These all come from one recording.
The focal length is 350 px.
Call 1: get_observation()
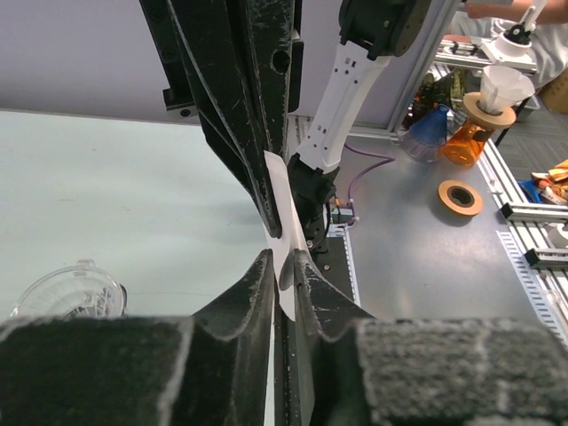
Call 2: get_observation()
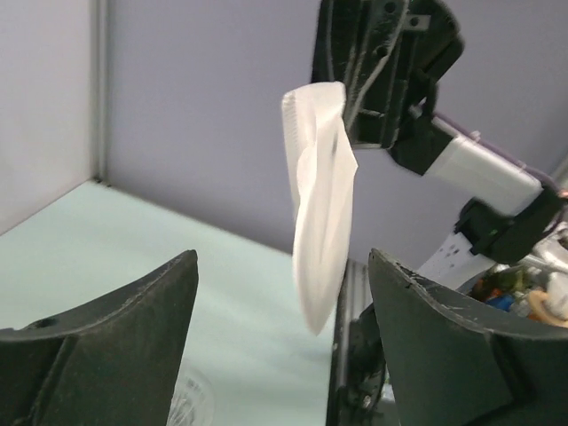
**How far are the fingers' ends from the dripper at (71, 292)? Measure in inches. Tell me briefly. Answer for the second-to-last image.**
My estimate: 14 inches.

